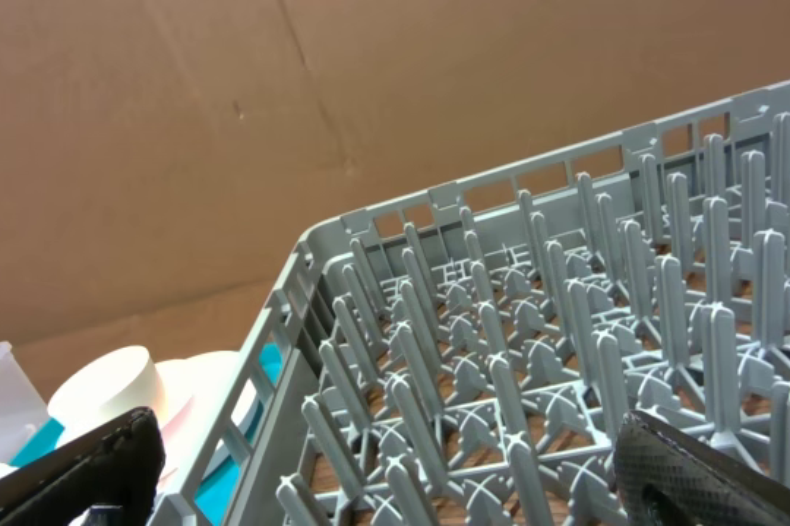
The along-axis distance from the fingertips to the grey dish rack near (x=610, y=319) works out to 23.4 cm.
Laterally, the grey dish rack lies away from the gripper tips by 16.7 cm right.
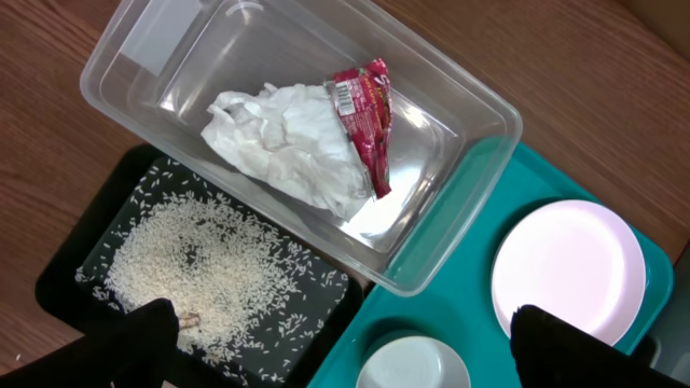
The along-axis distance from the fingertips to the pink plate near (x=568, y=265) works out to 26.1 cm.
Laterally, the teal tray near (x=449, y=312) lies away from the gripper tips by 11.7 cm right.
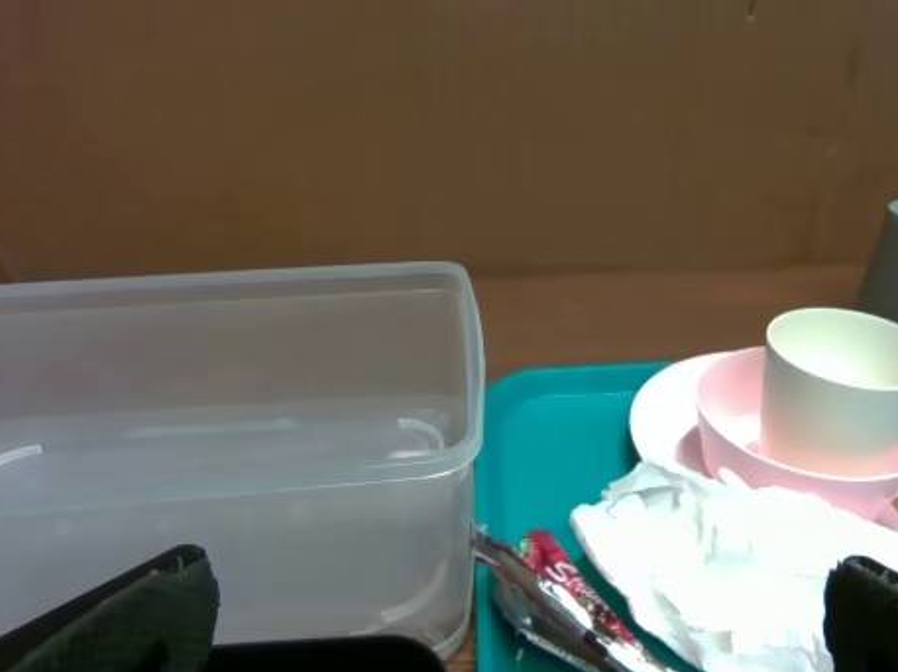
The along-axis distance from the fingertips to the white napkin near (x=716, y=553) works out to 12.8 cm.
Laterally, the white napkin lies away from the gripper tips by 7.8 cm right.
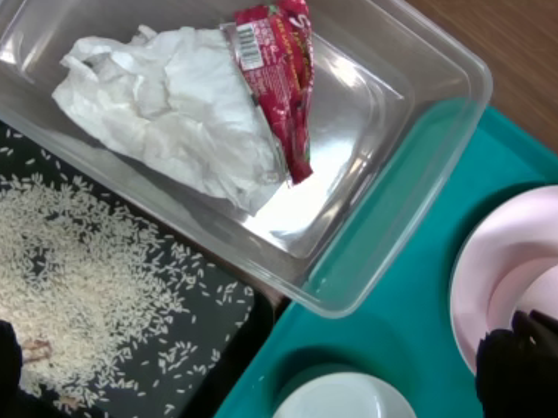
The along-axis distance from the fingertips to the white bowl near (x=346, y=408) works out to 20.2 cm.
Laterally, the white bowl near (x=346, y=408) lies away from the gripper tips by 7.8 cm right.
